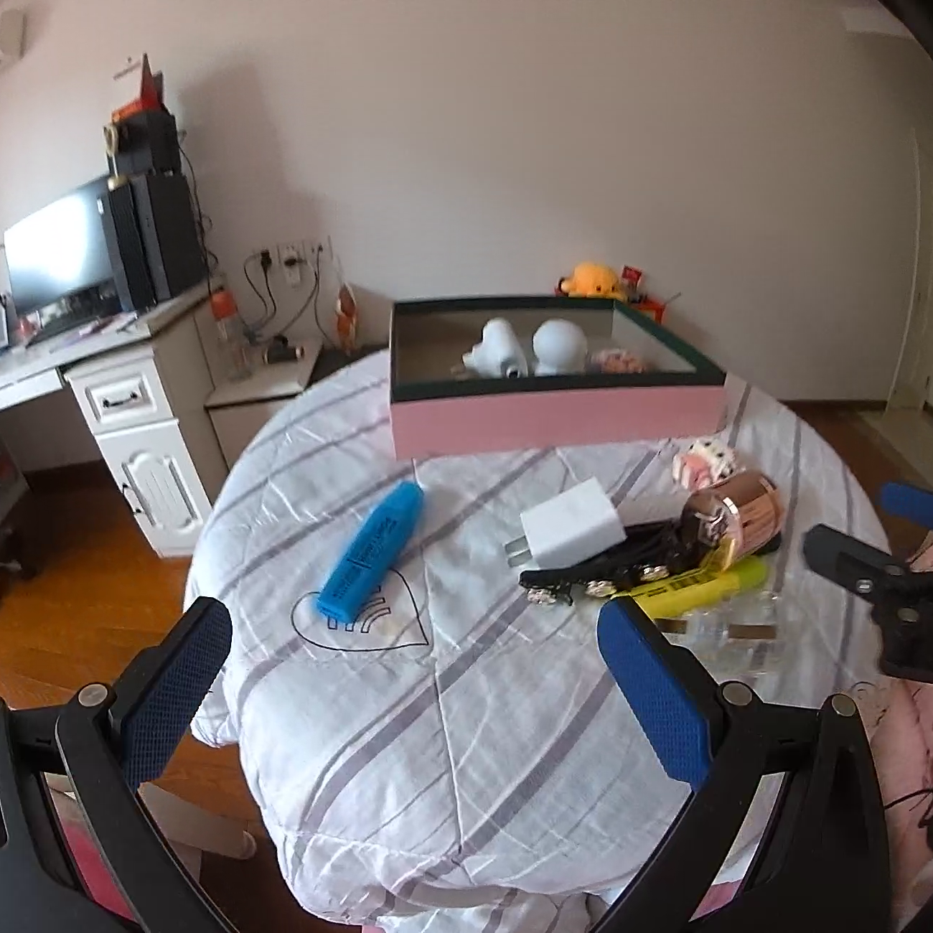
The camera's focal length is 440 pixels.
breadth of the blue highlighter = 2.7 centimetres
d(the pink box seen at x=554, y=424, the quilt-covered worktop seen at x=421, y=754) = 24.0 centimetres
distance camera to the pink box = 31.1 centimetres
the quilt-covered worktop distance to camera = 15.2 centimetres
